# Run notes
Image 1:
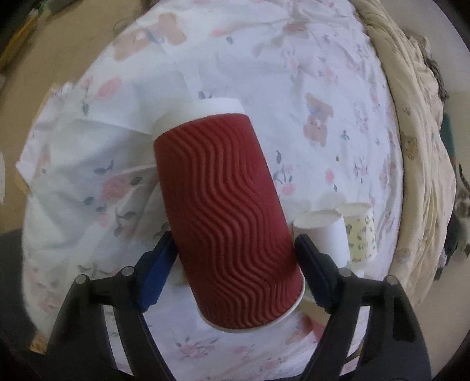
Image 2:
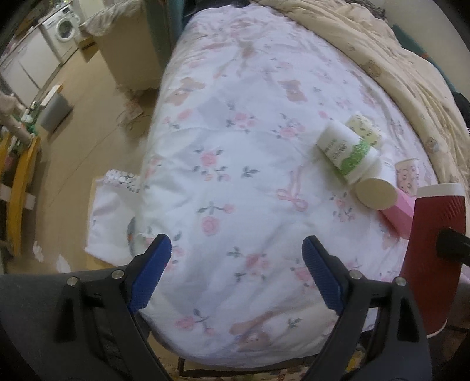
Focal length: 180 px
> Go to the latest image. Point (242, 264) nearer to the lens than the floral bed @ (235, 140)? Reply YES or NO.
YES.
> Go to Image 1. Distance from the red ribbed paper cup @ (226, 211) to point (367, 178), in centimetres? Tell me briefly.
Just about 28.9 cm.
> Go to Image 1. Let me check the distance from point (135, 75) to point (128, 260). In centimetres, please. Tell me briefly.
Looks like 13.7 cm.
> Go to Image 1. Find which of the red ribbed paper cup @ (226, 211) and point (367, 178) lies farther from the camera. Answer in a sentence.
My answer is point (367, 178).
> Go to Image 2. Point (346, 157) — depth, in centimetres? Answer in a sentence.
It's roughly 21.2 cm from the lens.
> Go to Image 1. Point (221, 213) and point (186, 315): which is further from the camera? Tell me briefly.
Looks like point (186, 315).
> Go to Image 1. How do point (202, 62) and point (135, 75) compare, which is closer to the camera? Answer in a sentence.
Point (135, 75) is closer to the camera.
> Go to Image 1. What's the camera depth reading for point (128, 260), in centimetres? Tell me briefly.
11.5 cm.
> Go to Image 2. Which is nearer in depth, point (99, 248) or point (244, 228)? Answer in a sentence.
Point (244, 228) is closer to the camera.
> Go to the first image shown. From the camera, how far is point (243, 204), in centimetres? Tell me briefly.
8.1 cm.
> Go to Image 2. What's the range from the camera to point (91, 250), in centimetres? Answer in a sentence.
The depth is 45.4 cm.
